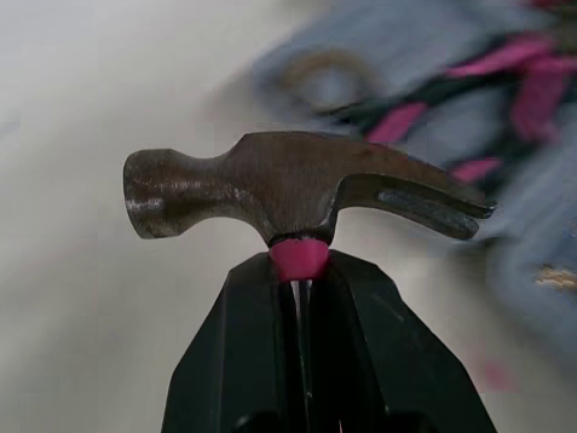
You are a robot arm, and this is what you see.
From the lens, point x=224, y=309 is about 3 in away.
The additional distance from the camera to point x=244, y=269, beyond point x=449, y=374, is 1 in.
The estimated depth of point x=282, y=110 from the camera is 8 in.
Relative to the camera, point x=514, y=57 sits at a depth of 8 in.
The distance separating point x=514, y=57 and point x=282, y=110 is roughly 4 in.
In this image, the depth of point x=212, y=93 is roughly 8 in.
From point x=212, y=93 to point x=491, y=79 it is 5 in.
From where the picture was taken, point x=491, y=79 is about 8 in away.
